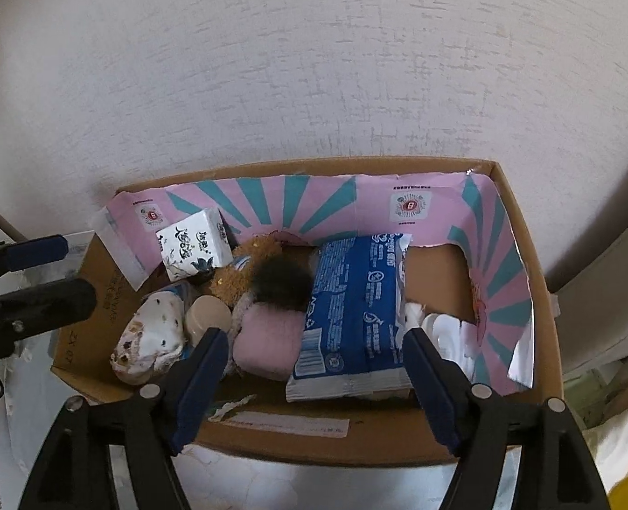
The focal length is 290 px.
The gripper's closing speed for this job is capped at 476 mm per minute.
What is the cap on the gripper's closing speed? 476 mm per minute
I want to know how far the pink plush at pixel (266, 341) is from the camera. From where the picture was taken, the pink plush at pixel (266, 341) is about 181 millimeters away.
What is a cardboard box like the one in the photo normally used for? It is used for storing or carrying things.
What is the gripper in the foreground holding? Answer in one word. Nothing
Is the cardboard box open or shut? Open at the top
